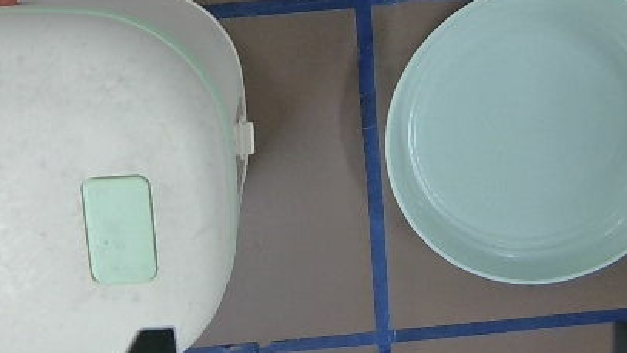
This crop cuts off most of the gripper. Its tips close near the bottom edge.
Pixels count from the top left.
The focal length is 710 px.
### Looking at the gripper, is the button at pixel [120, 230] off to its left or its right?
left

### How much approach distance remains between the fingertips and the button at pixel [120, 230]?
4.7 inches

